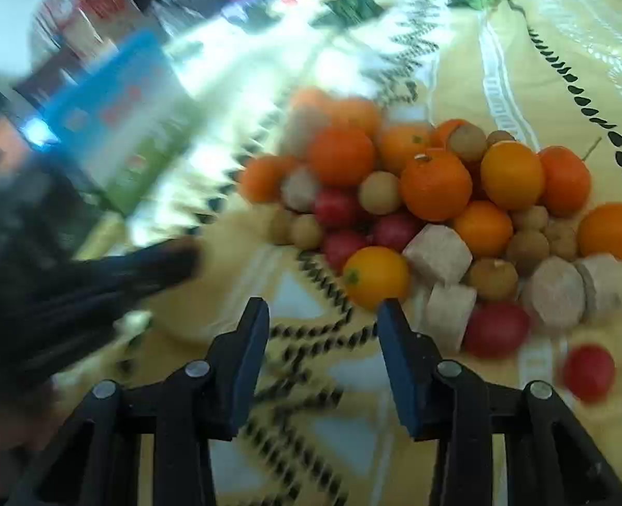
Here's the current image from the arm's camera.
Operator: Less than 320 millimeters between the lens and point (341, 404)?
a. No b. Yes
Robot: b
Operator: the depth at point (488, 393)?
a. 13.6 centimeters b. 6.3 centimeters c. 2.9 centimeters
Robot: b
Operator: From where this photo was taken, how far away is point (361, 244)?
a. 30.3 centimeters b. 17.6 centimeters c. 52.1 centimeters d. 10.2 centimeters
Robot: b
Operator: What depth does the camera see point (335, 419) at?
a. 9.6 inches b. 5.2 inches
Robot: b
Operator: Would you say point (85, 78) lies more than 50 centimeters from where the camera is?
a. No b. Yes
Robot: a
